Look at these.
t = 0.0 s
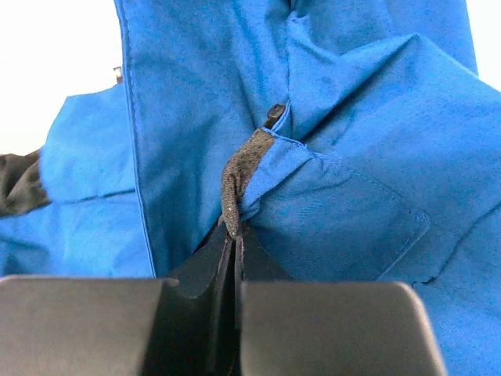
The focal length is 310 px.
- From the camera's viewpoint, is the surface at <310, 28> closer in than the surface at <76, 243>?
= Yes.
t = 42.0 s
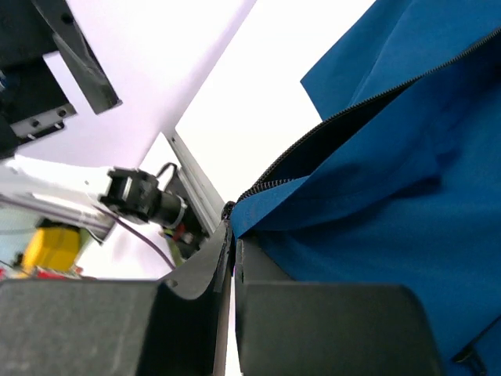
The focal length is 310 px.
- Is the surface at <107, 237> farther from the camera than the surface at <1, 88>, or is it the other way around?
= surface at <107, 237>
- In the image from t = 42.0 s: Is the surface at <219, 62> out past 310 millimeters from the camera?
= Yes.
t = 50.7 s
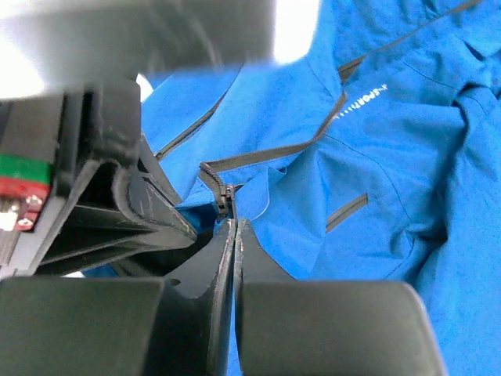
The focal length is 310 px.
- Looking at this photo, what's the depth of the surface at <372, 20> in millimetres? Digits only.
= 449
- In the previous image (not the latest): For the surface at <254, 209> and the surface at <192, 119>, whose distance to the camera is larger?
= surface at <192, 119>
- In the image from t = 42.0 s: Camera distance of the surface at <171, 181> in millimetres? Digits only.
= 684
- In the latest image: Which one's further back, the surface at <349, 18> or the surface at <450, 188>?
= surface at <349, 18>
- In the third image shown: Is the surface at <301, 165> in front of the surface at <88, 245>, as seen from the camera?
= No.
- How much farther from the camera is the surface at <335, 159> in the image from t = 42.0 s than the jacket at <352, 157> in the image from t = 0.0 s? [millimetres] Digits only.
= 20
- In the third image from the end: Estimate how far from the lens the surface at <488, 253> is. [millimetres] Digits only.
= 121
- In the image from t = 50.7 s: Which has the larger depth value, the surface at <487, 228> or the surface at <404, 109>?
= surface at <404, 109>
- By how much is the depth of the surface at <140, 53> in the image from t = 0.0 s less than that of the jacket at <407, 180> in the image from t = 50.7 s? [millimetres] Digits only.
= 263
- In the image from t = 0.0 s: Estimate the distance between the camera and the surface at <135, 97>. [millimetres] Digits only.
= 130
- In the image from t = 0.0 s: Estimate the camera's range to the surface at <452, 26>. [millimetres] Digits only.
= 132
